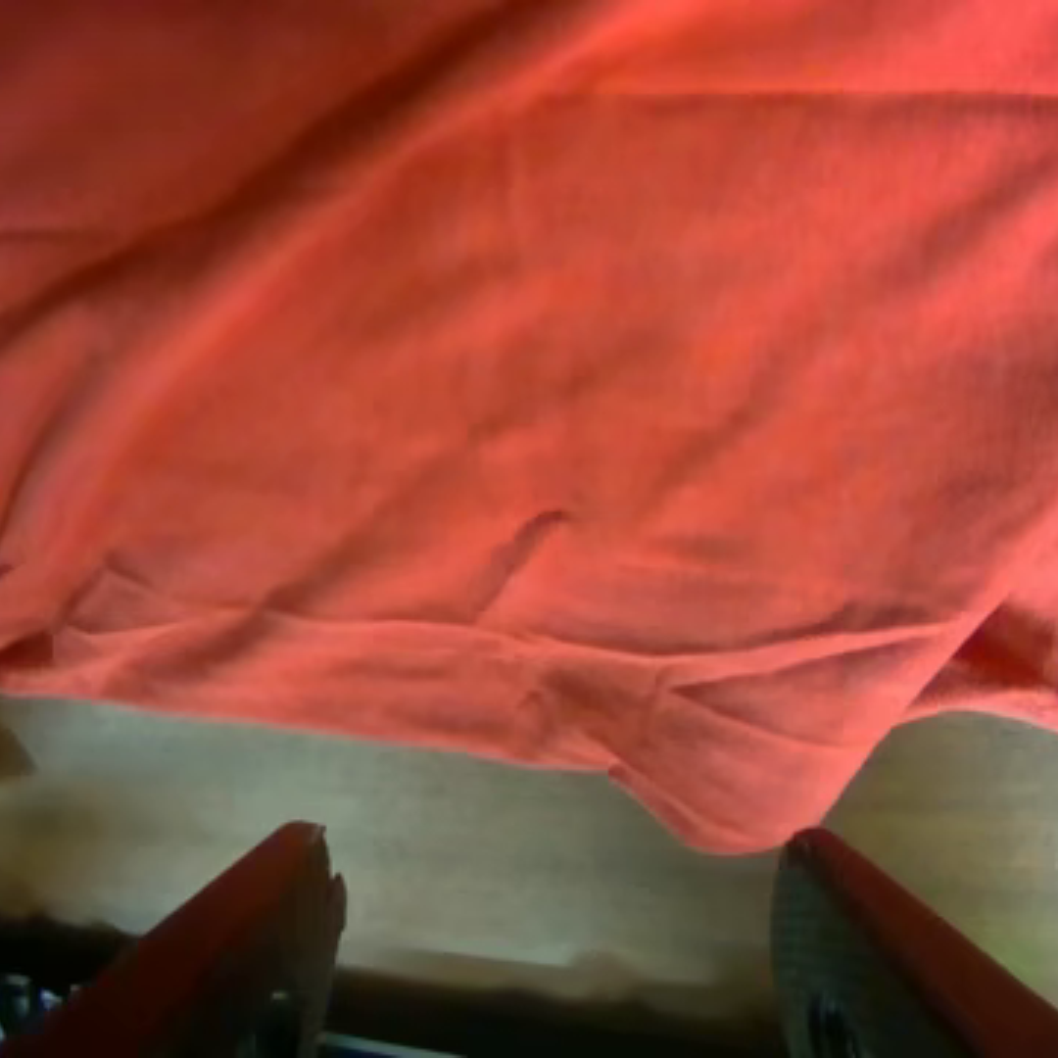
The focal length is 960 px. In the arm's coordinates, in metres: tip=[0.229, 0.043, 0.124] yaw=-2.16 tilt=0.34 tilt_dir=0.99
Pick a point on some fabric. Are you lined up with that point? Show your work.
Fabric: pixel (650, 392)
Going straight down, the gripper lands at: (755, 460)
Error right in the picture ≈ -0.024 m
Error up in the picture ≈ 0.011 m
Picture right, in the arm's axes = (cos(yaw), sin(yaw)) = (cos(-2.16), sin(-2.16)) = (-0.556, -0.831)
Picture up, in the arm's axes = (-sin(yaw), cos(yaw)) = (0.831, -0.556)
Move = error right × picture right + error up × picture up = -0.024 × (-0.556, -0.831) + 0.011 × (0.831, -0.556) = (0.022, 0.014) m
Goal = tip + move = (0.229, 0.043) + (0.022, 0.014) = (0.251, 0.057) m
Length of the move = √(0.022² + 0.014²) = 0.026 m
Lined up (within 0.02 m)? 0.026 ≥ 0.02, so no
